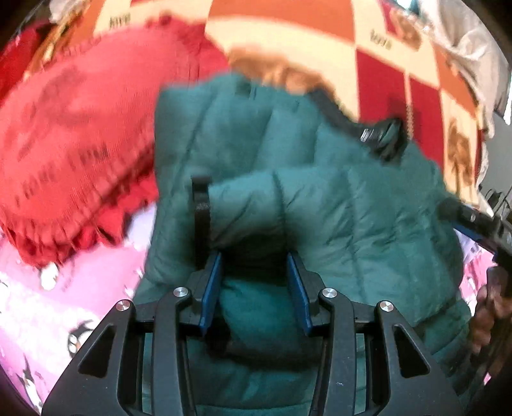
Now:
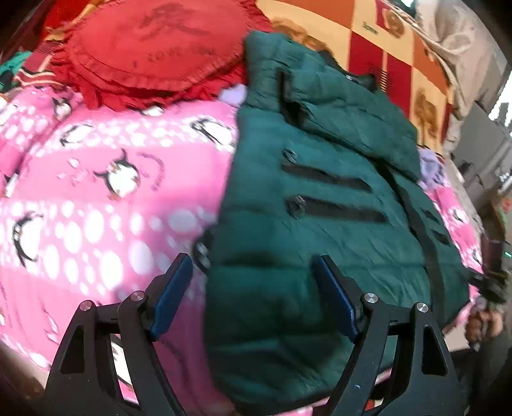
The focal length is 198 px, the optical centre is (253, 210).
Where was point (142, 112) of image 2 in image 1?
[40, 274]
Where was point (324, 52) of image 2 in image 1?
[318, 92]
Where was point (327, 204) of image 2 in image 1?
out of view
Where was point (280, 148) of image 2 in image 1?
out of view
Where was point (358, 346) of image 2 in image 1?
on the gripper
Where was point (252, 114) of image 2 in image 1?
hidden
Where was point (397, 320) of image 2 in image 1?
on the gripper
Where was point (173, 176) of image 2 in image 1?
out of view
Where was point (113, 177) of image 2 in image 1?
out of view
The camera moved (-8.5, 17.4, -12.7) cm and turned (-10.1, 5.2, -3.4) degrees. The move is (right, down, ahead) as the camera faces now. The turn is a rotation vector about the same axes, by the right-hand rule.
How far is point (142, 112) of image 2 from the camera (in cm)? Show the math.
In image 1: (40, 274)
Lens distortion: too large to triangulate
Depth ~ 21.8 cm
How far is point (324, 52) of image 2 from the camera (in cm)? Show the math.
In image 1: (318, 92)
Lens distortion: too large to triangulate
Depth ~ 32.0 cm
